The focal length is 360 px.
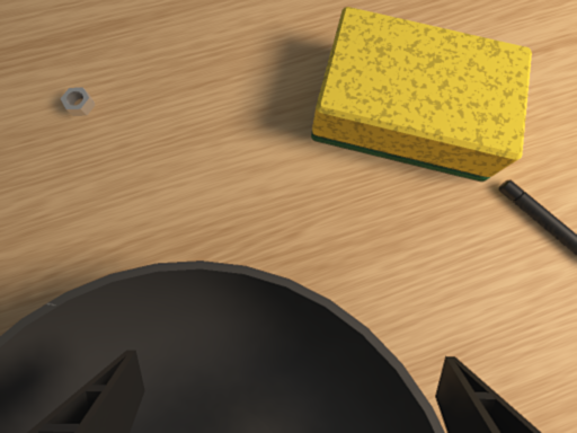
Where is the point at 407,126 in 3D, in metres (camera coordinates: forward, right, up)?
(0.160, 0.053, 0.040)

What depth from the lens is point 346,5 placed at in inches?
8.49

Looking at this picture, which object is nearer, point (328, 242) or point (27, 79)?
point (328, 242)

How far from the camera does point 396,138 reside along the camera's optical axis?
0.168 m

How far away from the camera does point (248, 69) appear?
203 millimetres

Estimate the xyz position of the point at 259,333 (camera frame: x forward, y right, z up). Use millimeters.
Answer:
(150, -12, -49)

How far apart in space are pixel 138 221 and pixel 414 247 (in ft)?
0.450

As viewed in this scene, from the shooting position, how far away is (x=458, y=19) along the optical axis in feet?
0.704

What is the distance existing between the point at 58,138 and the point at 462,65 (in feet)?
0.676

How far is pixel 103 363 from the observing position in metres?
0.147

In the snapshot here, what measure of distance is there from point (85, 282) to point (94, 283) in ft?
0.177

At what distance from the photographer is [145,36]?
0.679 feet

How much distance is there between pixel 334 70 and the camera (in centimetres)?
16.7

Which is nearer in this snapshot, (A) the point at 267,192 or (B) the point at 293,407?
(B) the point at 293,407

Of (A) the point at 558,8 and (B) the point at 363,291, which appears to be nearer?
(B) the point at 363,291

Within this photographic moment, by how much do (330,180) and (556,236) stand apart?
0.372ft

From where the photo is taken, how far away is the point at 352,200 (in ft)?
0.603
